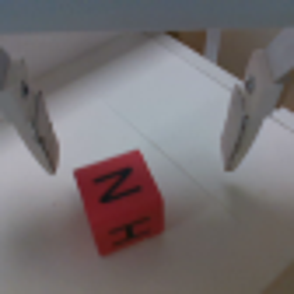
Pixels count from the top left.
What's the distance from my viewpoint to the block? In cm, please. Leave out the unit. Answer: 15
how long is the block
In cm, please. Leave out the unit. Answer: 4
Quick check: width of the block? In cm, please. Leave out the unit. Answer: 3
